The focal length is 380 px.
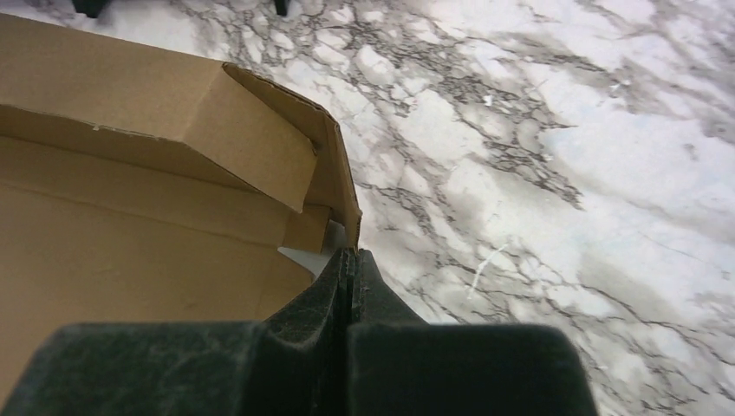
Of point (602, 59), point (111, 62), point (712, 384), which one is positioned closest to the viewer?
point (111, 62)

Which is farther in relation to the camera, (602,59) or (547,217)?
(602,59)

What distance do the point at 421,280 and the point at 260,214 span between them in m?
0.100

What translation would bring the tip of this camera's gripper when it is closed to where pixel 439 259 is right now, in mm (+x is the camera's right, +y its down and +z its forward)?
(45, 10, 69)

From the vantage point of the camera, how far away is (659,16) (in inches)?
10.73

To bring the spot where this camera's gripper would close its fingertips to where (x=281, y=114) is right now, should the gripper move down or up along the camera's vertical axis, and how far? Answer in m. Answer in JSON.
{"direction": "up", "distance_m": 0.049}

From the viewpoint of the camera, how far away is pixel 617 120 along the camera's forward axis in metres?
0.244

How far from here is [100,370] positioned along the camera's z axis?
0.031 m

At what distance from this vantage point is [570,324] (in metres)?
0.201

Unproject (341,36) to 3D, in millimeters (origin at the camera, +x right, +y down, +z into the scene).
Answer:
(-21, -131, 282)

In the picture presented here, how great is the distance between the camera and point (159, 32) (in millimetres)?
296

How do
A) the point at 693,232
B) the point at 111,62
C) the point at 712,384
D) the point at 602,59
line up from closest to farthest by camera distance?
the point at 111,62, the point at 712,384, the point at 693,232, the point at 602,59

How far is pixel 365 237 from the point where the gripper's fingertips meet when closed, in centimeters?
7.6

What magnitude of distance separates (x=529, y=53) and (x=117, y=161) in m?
0.278

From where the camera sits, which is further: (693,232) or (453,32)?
(453,32)

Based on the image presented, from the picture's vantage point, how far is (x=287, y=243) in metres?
0.212

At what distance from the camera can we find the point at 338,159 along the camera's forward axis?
0.434 ft

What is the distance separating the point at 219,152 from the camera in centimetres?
10.3

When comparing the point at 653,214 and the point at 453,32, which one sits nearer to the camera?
the point at 653,214

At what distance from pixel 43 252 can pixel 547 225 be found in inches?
11.18

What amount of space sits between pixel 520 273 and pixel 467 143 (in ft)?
0.288

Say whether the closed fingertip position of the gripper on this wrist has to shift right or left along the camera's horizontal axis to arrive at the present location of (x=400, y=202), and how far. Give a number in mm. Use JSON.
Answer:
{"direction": "right", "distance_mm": 24}

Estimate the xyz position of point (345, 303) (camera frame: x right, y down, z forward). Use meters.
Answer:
(-0.006, 0.023, 0.092)

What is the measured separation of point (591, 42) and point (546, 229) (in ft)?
0.492

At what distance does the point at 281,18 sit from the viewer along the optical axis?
11.52 inches

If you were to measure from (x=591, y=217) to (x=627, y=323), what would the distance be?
6.1 centimetres

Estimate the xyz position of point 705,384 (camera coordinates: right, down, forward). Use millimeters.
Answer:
(168, 88, 187)
